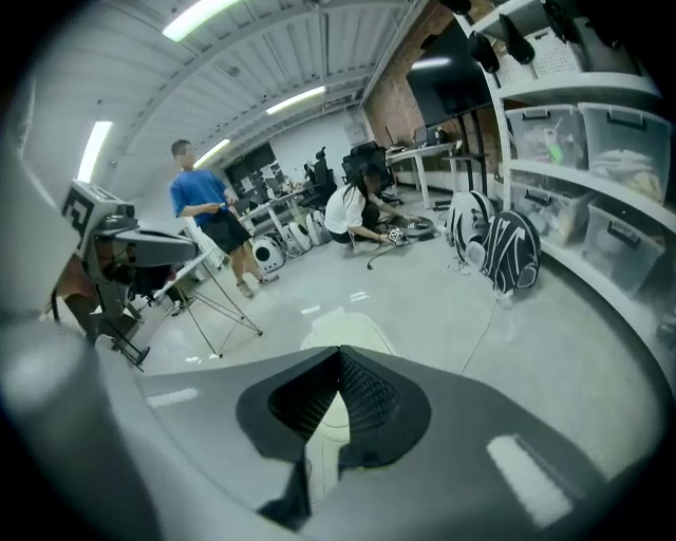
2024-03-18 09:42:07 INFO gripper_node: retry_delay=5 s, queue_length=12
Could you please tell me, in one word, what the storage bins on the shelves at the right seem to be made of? Plastic
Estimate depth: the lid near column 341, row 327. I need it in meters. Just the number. 0.89
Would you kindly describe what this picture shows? A fisheye view past a gripper shows a workshop or office where one person in a blue shirt stands and another in a white top crouches on the floor, with desks, bags and storage shelves around them.
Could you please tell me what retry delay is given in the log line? The retry delay given in the log line is 5 s.
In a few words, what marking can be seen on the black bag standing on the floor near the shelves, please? White lines or stripes
